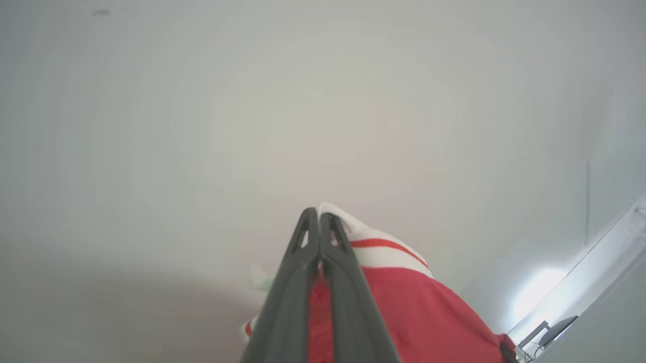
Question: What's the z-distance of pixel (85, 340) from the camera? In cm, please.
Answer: Roughly 27.6 centimetres from the viewpoint.

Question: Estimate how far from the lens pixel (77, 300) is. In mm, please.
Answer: I'd say 257 millimetres.

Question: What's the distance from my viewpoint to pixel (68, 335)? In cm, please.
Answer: Around 26.7 centimetres.

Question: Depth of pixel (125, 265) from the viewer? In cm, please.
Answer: Looks like 26.2 centimetres.

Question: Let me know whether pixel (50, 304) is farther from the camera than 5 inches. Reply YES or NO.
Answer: YES

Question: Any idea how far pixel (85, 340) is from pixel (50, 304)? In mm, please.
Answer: Estimated: 66 millimetres.

